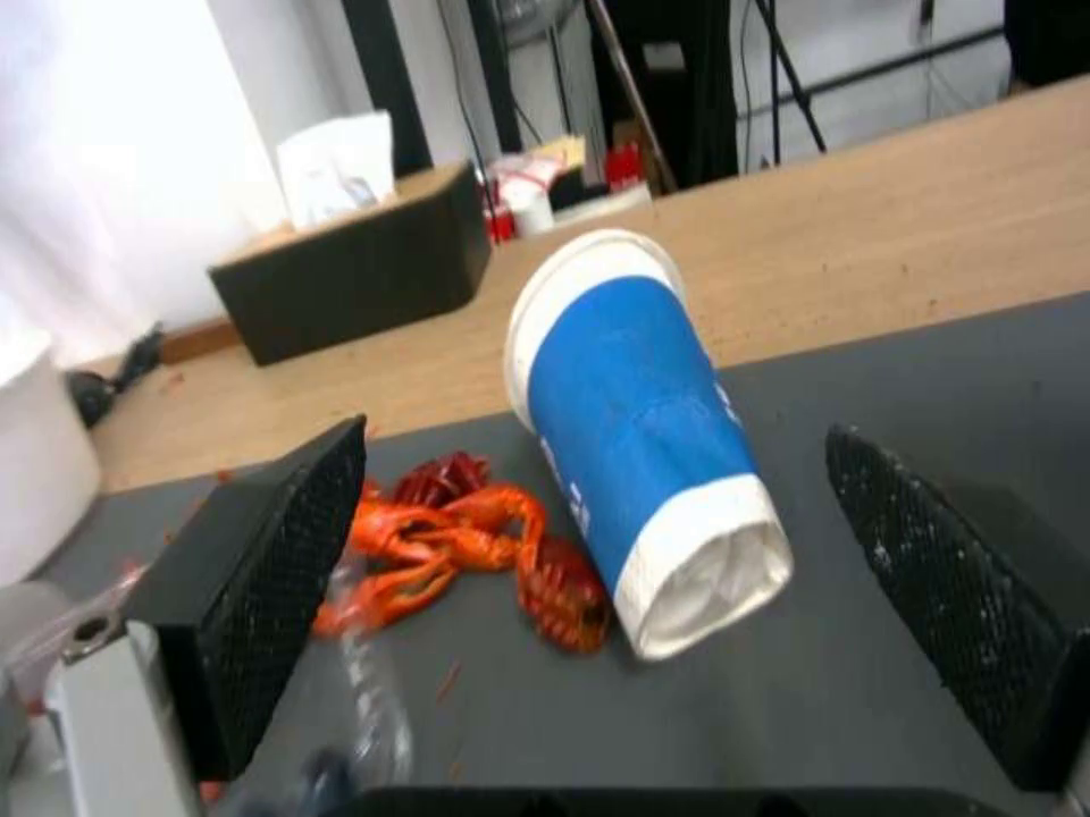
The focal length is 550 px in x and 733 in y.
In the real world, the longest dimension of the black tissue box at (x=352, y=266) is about 241 mm.
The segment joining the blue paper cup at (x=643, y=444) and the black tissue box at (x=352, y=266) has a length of 355 mm.
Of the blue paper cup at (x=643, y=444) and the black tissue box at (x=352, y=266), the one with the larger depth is the black tissue box.
